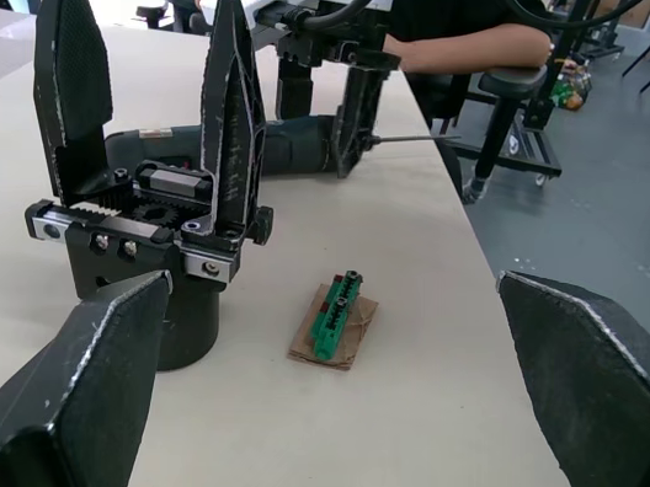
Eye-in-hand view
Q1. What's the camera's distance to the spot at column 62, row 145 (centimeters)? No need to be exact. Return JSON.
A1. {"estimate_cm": 16}

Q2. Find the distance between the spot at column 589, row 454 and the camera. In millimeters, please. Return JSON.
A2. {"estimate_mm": 74}

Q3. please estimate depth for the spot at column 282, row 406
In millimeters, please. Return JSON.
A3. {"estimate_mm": 188}

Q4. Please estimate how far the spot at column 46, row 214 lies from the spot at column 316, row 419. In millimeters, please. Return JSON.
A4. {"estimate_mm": 125}

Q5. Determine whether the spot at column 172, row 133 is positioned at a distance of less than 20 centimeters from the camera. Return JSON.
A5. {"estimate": false}

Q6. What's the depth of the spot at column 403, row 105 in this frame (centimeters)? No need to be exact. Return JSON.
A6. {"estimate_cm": 50}

